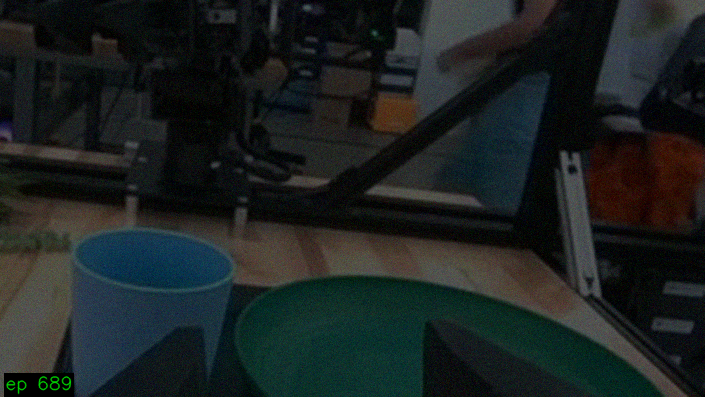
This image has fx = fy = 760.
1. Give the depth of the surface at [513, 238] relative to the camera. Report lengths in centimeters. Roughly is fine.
83
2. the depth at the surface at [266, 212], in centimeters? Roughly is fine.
77
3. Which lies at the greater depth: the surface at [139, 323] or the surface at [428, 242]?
surface at [428, 242]
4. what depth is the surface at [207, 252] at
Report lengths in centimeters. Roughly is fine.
40
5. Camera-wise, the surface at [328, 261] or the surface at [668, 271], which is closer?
surface at [328, 261]
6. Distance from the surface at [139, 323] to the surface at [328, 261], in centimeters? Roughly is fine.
36
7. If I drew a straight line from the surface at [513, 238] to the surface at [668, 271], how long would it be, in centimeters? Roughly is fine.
17
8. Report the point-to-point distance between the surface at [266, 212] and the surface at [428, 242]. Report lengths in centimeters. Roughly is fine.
17
